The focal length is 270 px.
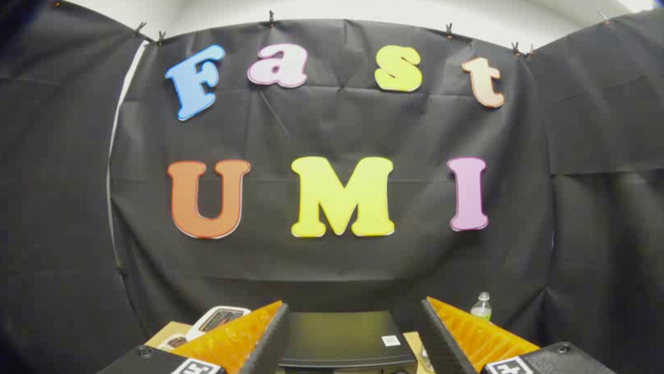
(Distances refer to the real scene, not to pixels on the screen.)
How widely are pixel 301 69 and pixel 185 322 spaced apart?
121.9 cm

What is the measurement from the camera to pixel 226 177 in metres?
0.898

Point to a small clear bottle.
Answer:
(480, 307)

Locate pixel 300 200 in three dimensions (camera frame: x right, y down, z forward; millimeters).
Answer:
(-106, 49, 894)

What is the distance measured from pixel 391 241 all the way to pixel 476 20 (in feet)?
4.947

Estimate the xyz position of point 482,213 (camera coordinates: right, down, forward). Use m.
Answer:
(0.556, 0.103, 0.877)

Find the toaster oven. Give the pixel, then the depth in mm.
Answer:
(340, 366), 340 mm

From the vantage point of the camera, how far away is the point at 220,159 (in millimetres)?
916

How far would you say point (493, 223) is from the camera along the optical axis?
874mm

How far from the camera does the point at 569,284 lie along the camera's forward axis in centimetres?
70.0

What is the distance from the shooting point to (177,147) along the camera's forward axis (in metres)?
0.913

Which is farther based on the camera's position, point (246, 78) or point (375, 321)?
point (246, 78)

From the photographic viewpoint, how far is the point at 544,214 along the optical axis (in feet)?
2.857

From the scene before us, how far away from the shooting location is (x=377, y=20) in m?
1.079

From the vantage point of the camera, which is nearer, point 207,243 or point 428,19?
point 207,243

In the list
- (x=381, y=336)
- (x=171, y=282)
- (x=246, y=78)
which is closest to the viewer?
(x=381, y=336)

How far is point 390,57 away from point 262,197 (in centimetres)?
84.5

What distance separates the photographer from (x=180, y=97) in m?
0.955

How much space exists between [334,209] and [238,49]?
922 mm
